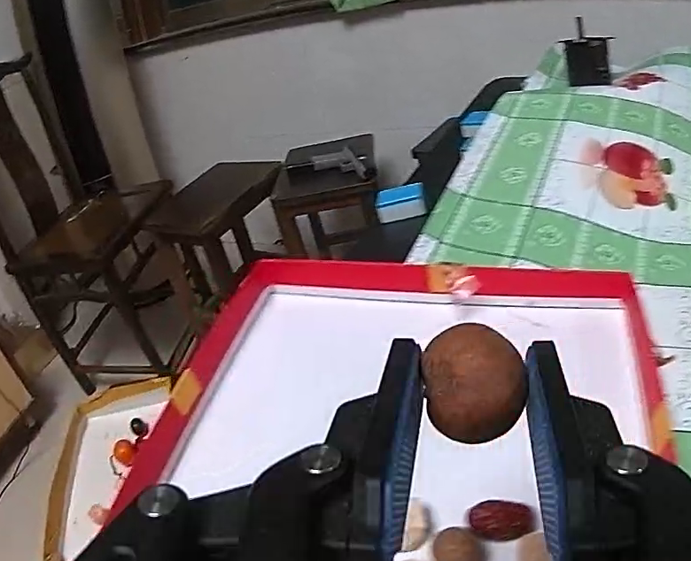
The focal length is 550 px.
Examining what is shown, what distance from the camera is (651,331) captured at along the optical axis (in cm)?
31.2

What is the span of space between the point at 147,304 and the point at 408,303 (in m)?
1.635

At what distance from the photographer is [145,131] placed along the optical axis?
202.0cm

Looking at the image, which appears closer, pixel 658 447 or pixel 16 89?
pixel 658 447

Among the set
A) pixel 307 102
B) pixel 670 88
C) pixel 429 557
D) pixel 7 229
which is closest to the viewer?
pixel 429 557

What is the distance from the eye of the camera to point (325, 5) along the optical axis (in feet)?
4.802

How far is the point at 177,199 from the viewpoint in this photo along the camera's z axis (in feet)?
4.841

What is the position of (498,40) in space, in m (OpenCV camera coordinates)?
(0.394, -0.647, 1.328)

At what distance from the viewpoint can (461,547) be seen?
0.691 ft

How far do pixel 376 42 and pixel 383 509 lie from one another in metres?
1.563

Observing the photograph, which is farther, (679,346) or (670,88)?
(670,88)

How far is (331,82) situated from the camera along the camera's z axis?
1.594 m

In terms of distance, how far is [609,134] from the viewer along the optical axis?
1.524 feet

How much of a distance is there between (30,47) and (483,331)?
73.19 inches

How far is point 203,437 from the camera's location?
12.09 inches

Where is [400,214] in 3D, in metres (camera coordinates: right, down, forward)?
(0.049, -0.059, 0.485)

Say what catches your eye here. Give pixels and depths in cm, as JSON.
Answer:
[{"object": "red-rimmed tray", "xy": [532, 286], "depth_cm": 33.8}, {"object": "smaller brown fruit", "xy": [456, 550], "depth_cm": 21.0}, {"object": "round brown fruit", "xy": [475, 381], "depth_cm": 11.0}]

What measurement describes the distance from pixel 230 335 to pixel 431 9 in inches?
50.95
